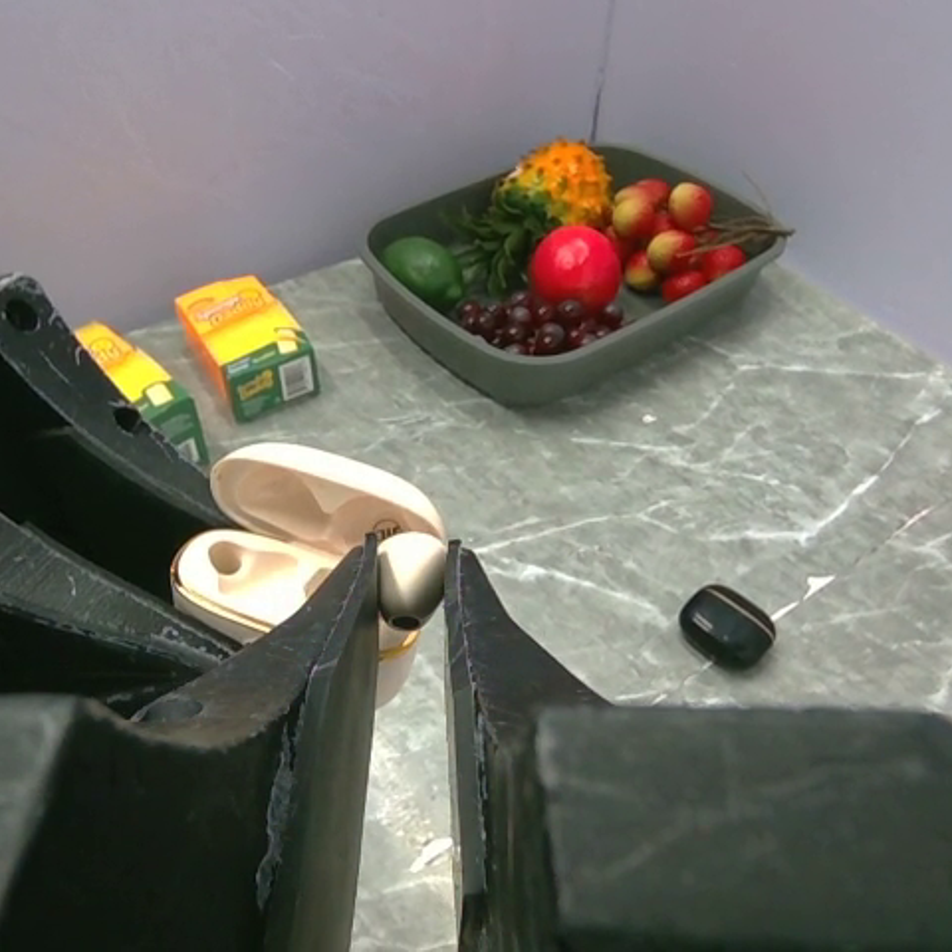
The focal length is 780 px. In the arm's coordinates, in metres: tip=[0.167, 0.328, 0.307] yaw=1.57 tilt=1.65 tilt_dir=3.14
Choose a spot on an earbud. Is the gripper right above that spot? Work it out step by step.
Earbud: pixel (413, 556)
Where the gripper would land: (410, 568)
Error right in the image ≈ 0.000 m
Error up in the image ≈ -0.002 m
Image right, in the arm's axes = (cos(yaw), sin(yaw)) = (cos(1.57), sin(1.57)) = (0.001, 1.000)
Image up, in the arm's axes = (-sin(yaw), cos(yaw)) = (-1.000, 0.001)
Move = error right · image right + error up · image up = 0.000 · (0.001, 1.000) + (-0.002) · (-1.000, 0.001) = (0.002, 0.000) m
Goal = tip + move = (0.167, 0.328) + (0.002, 0.000) = (0.169, 0.328) m
Length of the move = √(0.002² + 0.000²) = 0.002 m
Lined up (within 0.02 m)? 0.002 < 0.02, so yes
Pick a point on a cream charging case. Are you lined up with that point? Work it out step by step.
Cream charging case: pixel (308, 504)
Where the gripper would land: (410, 568)
Error right in the image ≈ -0.023 m
Error up in the image ≈ 0.022 m
Image right, in the arm's axes = (cos(yaw), sin(yaw)) = (cos(1.57), sin(1.57)) = (0.001, 1.000)
Image up, in the arm's axes = (-sin(yaw), cos(yaw)) = (-1.000, 0.001)
Move = error right · image right + error up · image up = -0.023 · (0.001, 1.000) + 0.022 · (-1.000, 0.001) = (-0.022, -0.023) m
Goal = tip + move = (0.167, 0.328) + (-0.022, -0.023) = (0.145, 0.305) m
Length of the move = √((-0.022)² + (-0.023)²) = 0.032 m
Lined up (within 0.02 m)? 0.032 ≥ 0.02, so no
